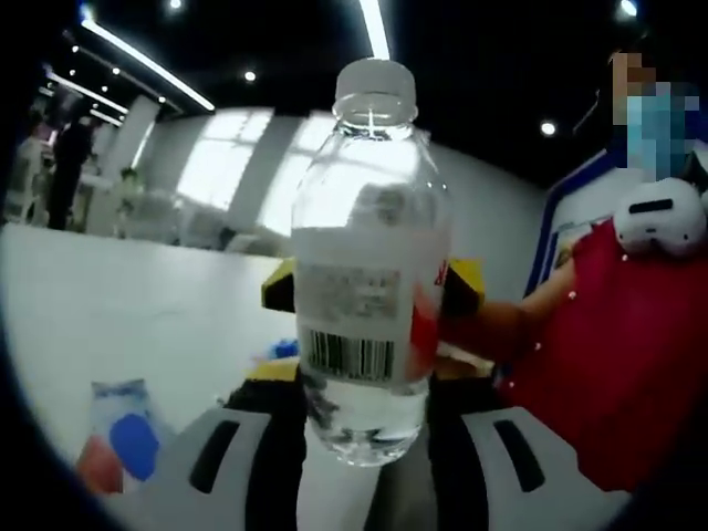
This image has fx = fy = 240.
**What's the camera's distance to pixel column 247, row 212?**
The camera is separated from pixel column 247, row 212 by 294.9 centimeters.

**What's the camera's distance to pixel column 235, row 347?**
The camera is separated from pixel column 235, row 347 by 45.8 centimeters.

**What's the camera's distance to pixel column 258, row 353?**
The camera is separated from pixel column 258, row 353 by 48.4 centimeters.

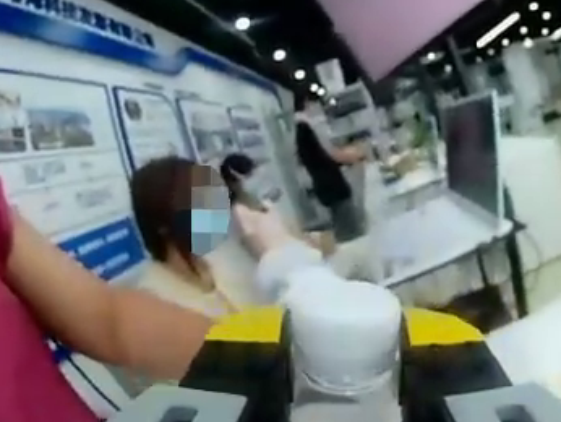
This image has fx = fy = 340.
**What's the camera's distance to pixel column 78, row 143?**
The camera is separated from pixel column 78, row 143 by 151.6 centimeters.

**What's the camera's distance to pixel column 464, row 279?**
The camera is separated from pixel column 464, row 279 by 172.8 centimeters.

**What's the camera's distance to pixel column 531, row 77?**
The camera is separated from pixel column 531, row 77 by 396.6 centimeters.

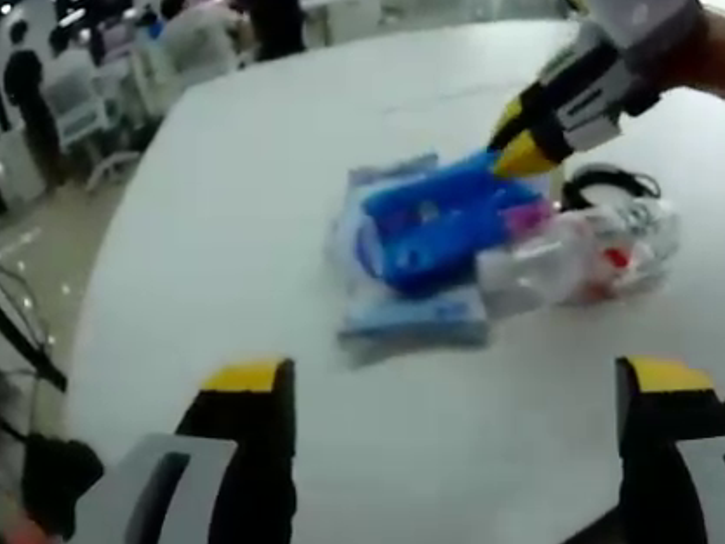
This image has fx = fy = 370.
**What's the camera's distance to pixel column 150, row 193?**
The camera is separated from pixel column 150, row 193 by 49.9 centimeters.

**What's the camera's distance to pixel column 602, row 148?**
The camera is separated from pixel column 602, row 148 by 38.1 centimeters.

**What's the camera's distance to pixel column 602, row 320?**
The camera is separated from pixel column 602, row 320 by 23.2 centimeters.

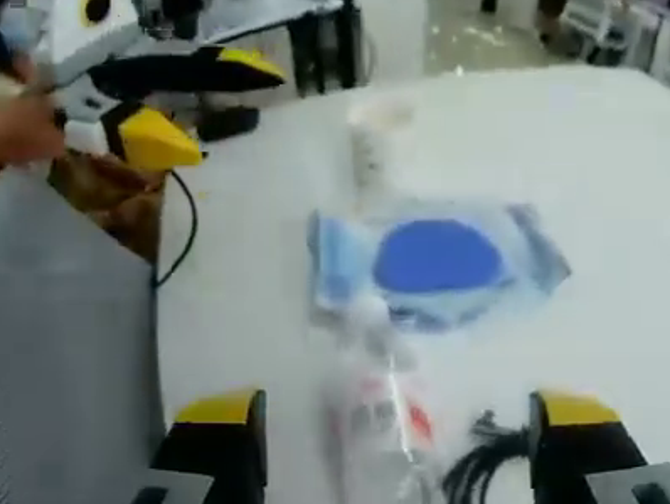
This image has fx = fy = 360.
**What's the camera's distance to pixel column 212, row 243?**
The camera is separated from pixel column 212, row 243 by 36.2 centimeters.

**What's the camera's distance to pixel column 455, row 187?**
The camera is separated from pixel column 455, row 187 by 37.5 centimeters.

**What's the camera's distance to pixel column 313, row 184?**
The camera is separated from pixel column 313, row 184 by 40.4 centimeters.

